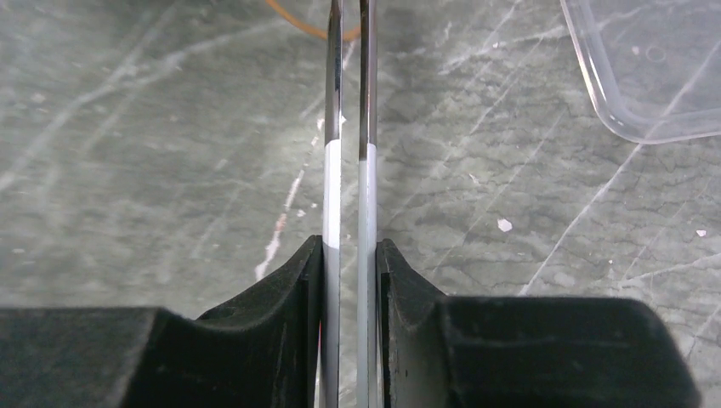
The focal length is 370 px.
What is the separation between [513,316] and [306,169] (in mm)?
190

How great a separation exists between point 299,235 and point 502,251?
11.0 cm

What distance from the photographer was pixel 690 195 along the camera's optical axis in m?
0.191

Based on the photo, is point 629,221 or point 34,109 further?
point 34,109

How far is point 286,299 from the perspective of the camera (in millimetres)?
84

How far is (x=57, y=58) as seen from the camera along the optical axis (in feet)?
0.824

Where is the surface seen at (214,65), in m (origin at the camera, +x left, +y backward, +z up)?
(0.099, -0.238, 0.089)

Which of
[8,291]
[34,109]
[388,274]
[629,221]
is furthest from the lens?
[34,109]

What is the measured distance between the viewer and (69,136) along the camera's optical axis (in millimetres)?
236

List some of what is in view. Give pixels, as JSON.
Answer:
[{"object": "clear plastic lid", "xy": [655, 68]}]

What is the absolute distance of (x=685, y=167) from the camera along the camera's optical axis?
7.66 inches

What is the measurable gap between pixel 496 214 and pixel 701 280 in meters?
0.103

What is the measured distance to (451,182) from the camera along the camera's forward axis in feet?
0.672

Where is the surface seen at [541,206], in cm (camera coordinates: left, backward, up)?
(-9.3, -19.7, -0.3)

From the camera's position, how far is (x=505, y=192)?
0.659 ft

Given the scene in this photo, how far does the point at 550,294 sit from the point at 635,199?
0.069 m

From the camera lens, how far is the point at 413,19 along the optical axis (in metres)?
0.231

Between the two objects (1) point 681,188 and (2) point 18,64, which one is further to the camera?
(2) point 18,64
